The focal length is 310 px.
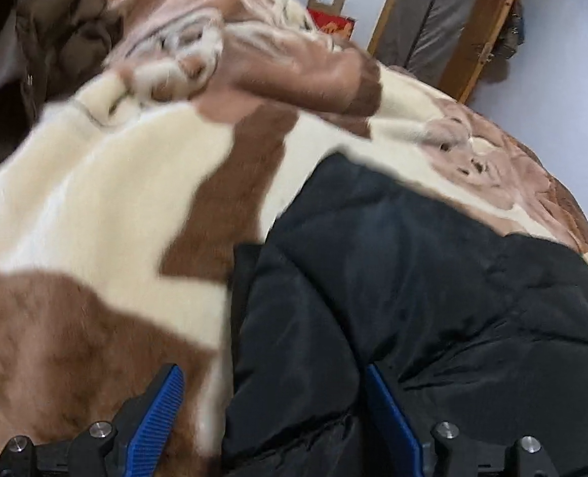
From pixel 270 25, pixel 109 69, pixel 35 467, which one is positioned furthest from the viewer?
pixel 270 25

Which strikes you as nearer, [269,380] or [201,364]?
[269,380]

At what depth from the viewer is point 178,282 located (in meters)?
0.183

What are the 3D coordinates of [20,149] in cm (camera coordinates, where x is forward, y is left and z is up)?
(19.5, 24.4, 9.5)

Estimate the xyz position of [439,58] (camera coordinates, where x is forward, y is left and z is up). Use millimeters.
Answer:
(2455, -1437, 1820)

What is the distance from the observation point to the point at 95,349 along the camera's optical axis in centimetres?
13.3

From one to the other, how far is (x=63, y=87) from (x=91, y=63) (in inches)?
2.01

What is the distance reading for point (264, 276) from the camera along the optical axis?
146 mm

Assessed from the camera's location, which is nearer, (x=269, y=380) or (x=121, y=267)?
(x=269, y=380)

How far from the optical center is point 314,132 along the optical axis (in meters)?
0.396

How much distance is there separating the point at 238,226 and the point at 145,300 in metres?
0.096

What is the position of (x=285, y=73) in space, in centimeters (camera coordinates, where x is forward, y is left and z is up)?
(45.5, 0.9, 27.0)

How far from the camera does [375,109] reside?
0.520m

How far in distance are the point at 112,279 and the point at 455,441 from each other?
7.43 inches

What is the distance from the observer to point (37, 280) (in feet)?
0.466

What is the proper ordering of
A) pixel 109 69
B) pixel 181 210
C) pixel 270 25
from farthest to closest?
pixel 270 25 > pixel 109 69 > pixel 181 210

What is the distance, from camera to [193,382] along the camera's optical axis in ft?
0.459

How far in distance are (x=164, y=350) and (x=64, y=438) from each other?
0.244 ft

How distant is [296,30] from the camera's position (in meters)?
0.505

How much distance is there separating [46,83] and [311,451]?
1.404ft

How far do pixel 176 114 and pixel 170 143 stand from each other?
6.6cm

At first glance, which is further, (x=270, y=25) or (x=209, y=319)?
(x=270, y=25)

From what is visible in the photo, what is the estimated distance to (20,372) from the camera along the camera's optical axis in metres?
0.104
